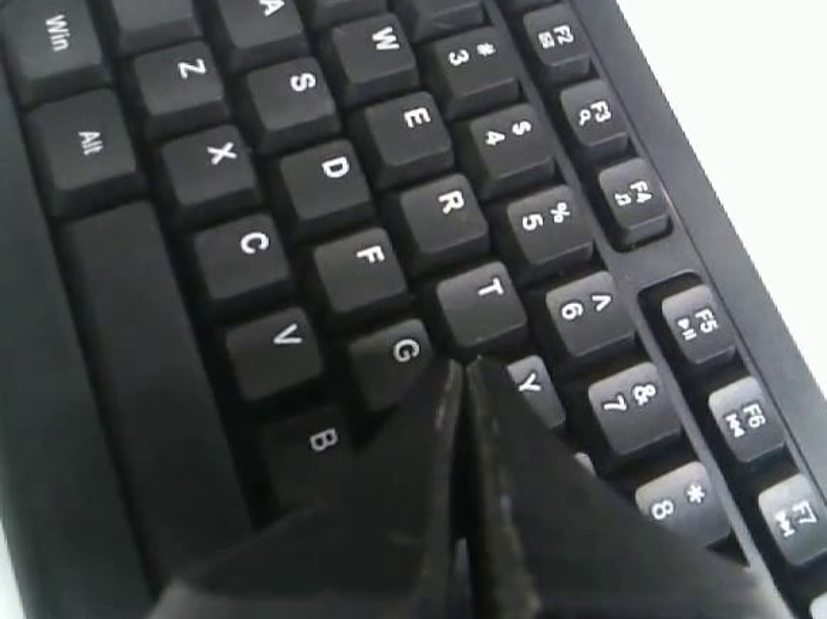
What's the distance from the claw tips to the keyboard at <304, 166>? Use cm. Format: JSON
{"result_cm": 5.9}
